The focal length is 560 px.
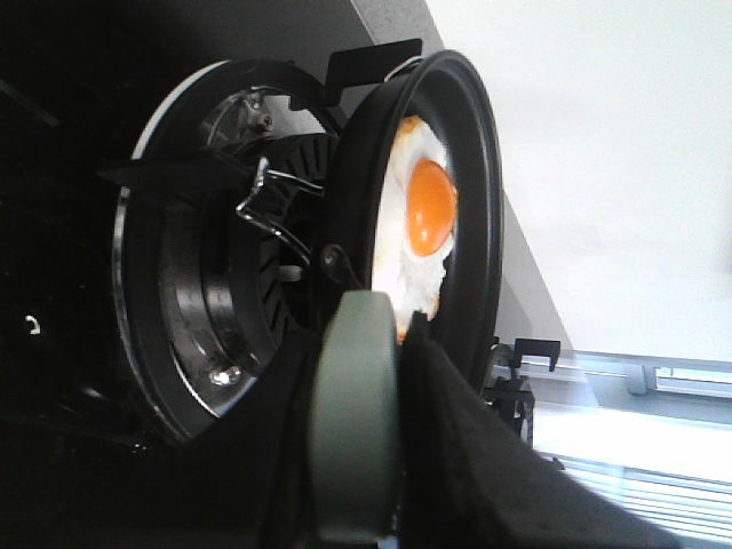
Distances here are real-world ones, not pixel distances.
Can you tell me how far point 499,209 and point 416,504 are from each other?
229 mm

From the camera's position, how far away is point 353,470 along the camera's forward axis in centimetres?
9.4

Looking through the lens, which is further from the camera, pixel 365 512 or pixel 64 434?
pixel 64 434

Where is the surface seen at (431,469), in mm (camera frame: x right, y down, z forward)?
(9, 32, 82)

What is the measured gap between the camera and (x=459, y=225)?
11.68 inches

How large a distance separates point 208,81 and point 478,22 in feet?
1.03

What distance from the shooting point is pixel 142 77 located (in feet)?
0.69

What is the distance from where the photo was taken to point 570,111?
1.759 ft

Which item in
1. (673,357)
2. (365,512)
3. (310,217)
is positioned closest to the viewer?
(365,512)

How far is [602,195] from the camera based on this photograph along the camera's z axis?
64.8cm

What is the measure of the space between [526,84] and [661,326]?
637mm

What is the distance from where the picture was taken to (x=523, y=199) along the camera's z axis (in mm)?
694

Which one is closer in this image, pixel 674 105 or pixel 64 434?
pixel 64 434

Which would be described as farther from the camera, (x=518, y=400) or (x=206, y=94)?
(x=518, y=400)

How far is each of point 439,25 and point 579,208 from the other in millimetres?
316

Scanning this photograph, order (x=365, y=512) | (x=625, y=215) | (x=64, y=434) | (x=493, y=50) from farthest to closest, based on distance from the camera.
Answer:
(x=625, y=215), (x=493, y=50), (x=64, y=434), (x=365, y=512)

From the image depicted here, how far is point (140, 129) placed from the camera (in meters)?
0.21

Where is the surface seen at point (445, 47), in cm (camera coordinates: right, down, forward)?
(7.0, -17.9, 50.1)

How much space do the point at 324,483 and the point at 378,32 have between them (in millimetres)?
360

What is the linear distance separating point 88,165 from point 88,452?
0.10 m

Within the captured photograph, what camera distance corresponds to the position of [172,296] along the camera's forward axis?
20.5 centimetres

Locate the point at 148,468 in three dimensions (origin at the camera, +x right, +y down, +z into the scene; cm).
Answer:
(-2.6, 2.6, 6.7)

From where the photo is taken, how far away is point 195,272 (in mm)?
212
